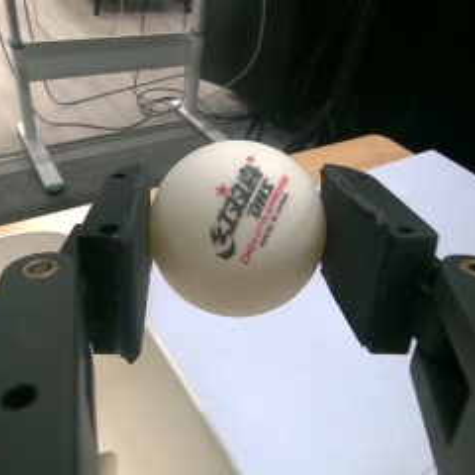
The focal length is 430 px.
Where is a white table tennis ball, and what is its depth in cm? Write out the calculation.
Pixel: (238, 210)
Endpoints: (237, 141), (237, 315)
Span in the image = 315 - 141 = 174 px
Actual span ≈ 4.5 cm
Depth = focal length × actual span / span in the image = 430 × 4.5 / 174 = 11.1 cm
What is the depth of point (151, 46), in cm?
188.2
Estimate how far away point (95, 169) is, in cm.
176.6
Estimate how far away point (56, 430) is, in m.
0.048
